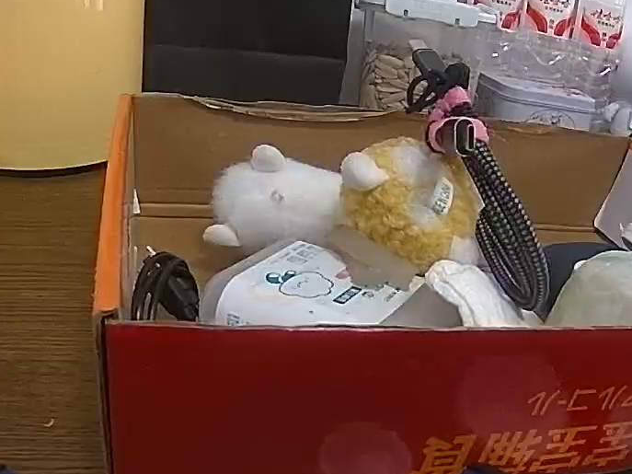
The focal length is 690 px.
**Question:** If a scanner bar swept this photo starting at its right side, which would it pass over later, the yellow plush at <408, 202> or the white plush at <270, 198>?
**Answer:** the white plush

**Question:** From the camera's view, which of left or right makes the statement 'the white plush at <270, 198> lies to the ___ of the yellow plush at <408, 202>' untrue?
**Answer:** right

